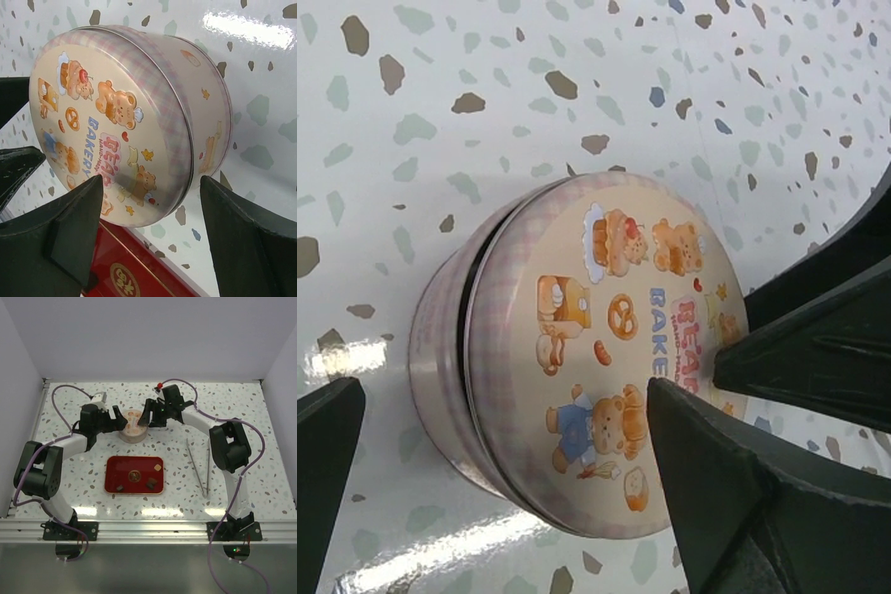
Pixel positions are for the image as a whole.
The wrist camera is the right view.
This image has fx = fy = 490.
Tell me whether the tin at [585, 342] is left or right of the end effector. Right.
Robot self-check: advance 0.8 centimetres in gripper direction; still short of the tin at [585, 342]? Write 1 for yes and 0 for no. 1
